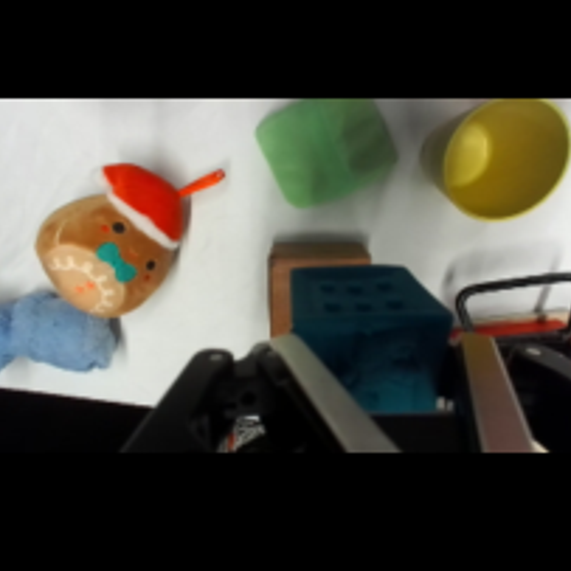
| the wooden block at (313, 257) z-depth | 29.3 centimetres |
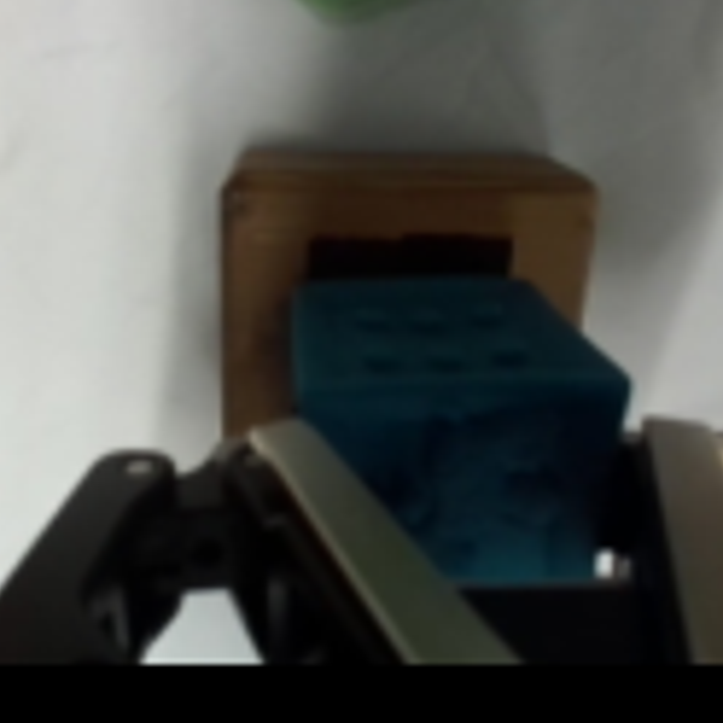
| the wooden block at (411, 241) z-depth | 16.3 centimetres |
